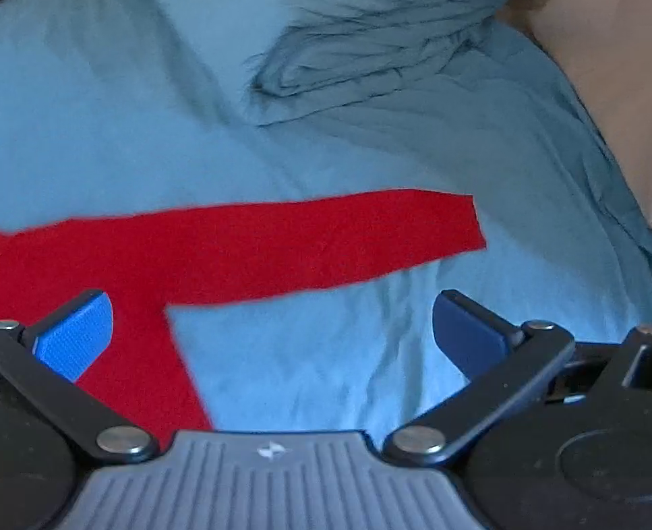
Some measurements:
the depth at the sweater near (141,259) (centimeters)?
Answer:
62.2
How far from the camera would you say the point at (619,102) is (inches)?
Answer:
25.3
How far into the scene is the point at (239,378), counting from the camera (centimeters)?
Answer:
55.0
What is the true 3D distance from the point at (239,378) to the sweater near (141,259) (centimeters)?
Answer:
20.8
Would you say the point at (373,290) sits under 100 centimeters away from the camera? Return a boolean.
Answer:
true
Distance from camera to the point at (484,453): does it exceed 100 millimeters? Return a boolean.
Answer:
false
